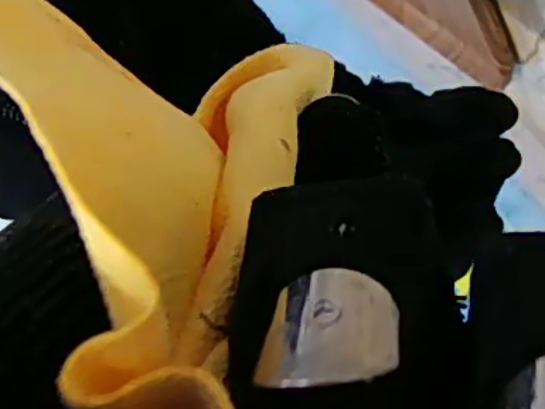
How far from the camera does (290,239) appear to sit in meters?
0.076

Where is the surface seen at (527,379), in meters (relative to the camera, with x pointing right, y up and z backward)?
(0.021, -0.014, -0.062)

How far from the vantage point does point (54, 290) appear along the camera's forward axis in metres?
0.072

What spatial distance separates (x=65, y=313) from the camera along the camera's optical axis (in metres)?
0.072

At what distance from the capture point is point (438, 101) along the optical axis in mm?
228

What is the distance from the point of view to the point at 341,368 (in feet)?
0.216

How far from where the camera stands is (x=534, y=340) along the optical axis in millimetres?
65

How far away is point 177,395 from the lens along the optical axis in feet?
0.213

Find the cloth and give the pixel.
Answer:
(135, 186)

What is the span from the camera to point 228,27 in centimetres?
21.1
